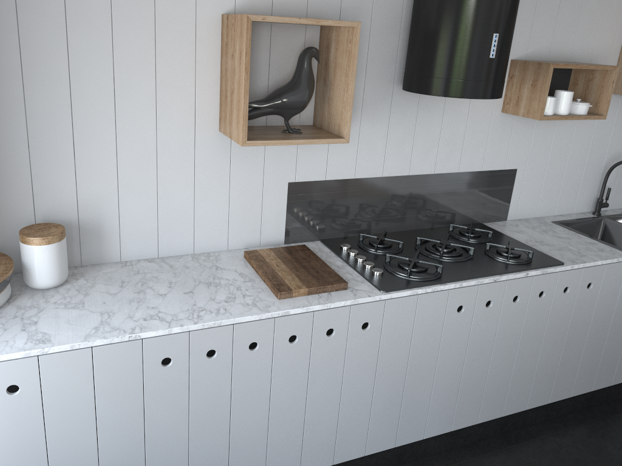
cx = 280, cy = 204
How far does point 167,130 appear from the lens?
2.11m

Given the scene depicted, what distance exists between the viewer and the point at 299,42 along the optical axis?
221cm

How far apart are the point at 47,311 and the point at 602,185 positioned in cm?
301

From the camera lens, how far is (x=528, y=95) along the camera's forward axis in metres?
2.57

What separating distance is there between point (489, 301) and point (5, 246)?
254 cm

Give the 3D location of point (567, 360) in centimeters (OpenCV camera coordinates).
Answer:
(142, 77, 265)

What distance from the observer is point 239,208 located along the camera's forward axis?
2.34 metres

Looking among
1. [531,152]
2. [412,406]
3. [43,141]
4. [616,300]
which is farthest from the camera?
[531,152]

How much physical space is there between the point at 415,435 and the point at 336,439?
1.37 feet

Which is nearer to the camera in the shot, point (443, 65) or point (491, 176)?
point (443, 65)

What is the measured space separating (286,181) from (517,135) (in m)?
1.32

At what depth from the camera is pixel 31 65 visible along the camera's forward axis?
6.12 ft

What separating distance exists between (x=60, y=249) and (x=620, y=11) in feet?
9.77

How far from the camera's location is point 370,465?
7.67 ft

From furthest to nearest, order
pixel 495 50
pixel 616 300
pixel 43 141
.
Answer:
pixel 616 300 → pixel 495 50 → pixel 43 141

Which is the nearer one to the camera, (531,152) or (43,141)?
(43,141)

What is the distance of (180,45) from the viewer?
203 centimetres

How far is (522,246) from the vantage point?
103 inches

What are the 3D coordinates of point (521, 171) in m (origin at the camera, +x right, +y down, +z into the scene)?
(1.31, -0.18, 2.92)

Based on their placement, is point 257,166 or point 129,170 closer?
point 129,170

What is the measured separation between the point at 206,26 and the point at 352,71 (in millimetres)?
580

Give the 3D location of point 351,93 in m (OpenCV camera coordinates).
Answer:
(0.27, -0.42, 2.04)

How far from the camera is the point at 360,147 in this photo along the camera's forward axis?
2479 millimetres
